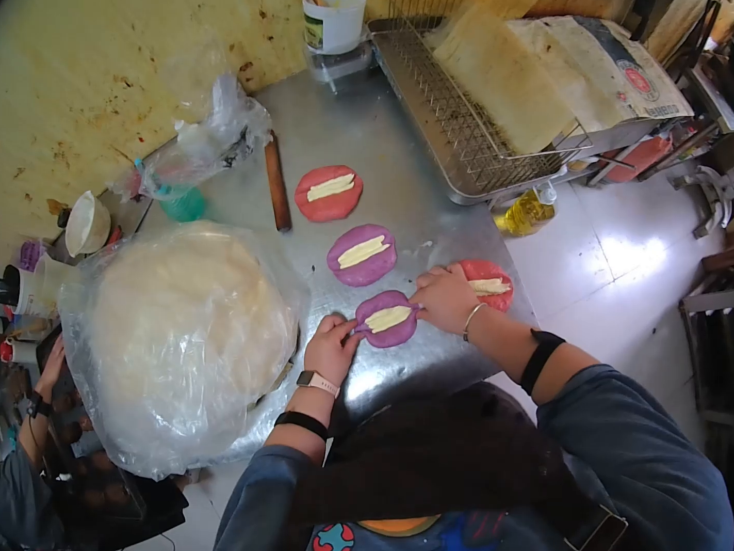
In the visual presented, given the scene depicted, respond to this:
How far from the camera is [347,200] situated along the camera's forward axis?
582 millimetres

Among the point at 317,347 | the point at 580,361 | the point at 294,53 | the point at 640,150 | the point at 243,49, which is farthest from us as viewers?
the point at 640,150

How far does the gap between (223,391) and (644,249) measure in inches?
81.31

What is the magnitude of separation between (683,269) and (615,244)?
687mm

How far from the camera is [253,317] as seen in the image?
1.645ft

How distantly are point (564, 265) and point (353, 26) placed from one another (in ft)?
4.39

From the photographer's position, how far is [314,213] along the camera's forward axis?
578 millimetres

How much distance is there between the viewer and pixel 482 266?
522 millimetres

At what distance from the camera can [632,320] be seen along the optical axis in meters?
1.20

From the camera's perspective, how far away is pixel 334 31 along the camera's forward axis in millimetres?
480

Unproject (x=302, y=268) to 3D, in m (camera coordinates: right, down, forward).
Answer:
(-0.116, -0.012, 0.568)

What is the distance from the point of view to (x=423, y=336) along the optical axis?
1.739 feet

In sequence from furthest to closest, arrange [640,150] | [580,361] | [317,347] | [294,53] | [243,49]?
[640,150] > [294,53] > [243,49] > [317,347] > [580,361]

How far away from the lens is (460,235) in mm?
553

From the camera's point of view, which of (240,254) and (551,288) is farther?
(551,288)

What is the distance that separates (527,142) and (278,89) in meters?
0.60

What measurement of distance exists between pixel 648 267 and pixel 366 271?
1760mm

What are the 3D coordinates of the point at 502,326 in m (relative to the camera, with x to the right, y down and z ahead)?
(0.174, 0.065, 0.377)

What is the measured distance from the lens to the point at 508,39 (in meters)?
0.48

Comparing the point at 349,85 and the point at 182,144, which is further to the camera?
the point at 349,85

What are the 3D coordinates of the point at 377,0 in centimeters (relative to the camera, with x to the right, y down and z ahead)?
(0.6, -67.3, 55.9)

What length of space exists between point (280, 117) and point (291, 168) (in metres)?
0.16

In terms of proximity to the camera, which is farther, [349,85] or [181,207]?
[349,85]
